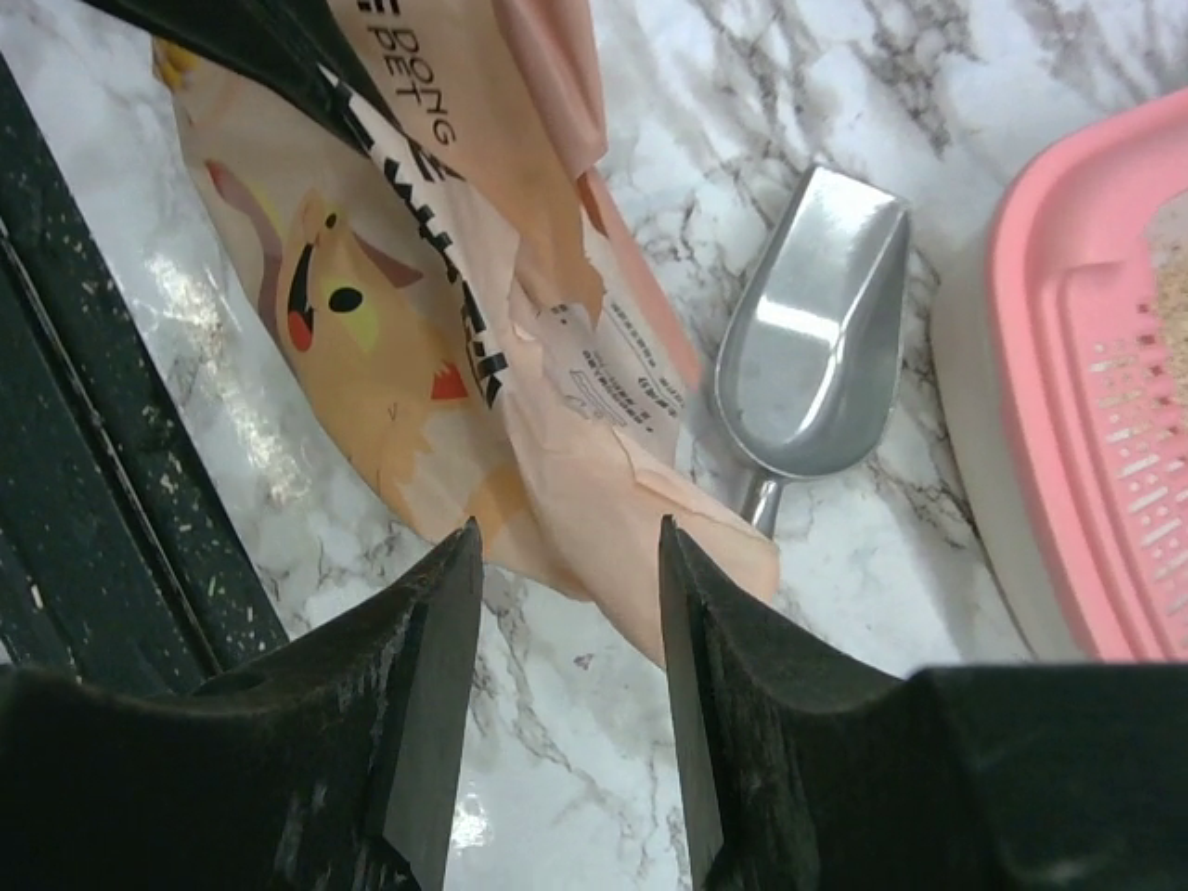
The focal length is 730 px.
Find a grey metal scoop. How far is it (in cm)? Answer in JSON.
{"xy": [806, 372], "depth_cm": 34.4}
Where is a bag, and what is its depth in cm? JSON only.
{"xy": [472, 323], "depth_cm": 16.0}
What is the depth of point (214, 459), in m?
0.306
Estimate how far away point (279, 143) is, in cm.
21.0
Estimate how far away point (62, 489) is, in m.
0.299
